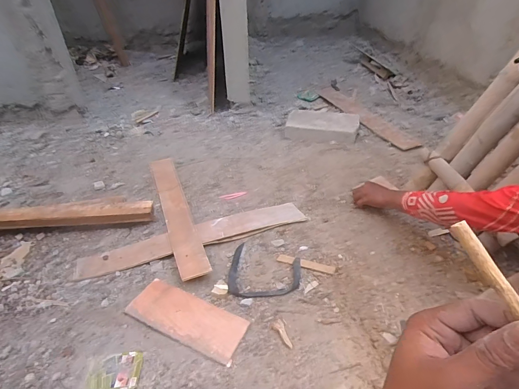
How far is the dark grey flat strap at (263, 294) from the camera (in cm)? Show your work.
Opposite edges: (228, 271), (301, 271)
Physical size ≈ 20.7 cm
Size in pixels = 301 − 228 = 73 px
Focal length ≈ 320 px
Depth = focal length × physical size ÷ size in pixels = 320 × 20.7 ÷ 73 = 90.7 cm
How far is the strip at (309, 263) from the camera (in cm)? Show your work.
Opposite edges: (277, 256), (335, 271)
Physical size ≈ 17.4 cm
Size in pixels = √((335 − 277)² + (271 − 256)²) = 60 px
Depth = focal length × physical size ÷ size in pixels = 320 × 17.4 ÷ 60 = 92.8 cm
